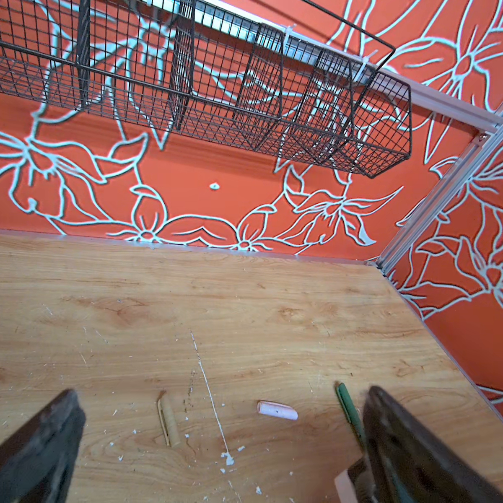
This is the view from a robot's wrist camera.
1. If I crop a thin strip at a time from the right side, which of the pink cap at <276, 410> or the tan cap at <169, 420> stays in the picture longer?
the tan cap
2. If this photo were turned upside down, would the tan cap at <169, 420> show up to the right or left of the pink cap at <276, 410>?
right
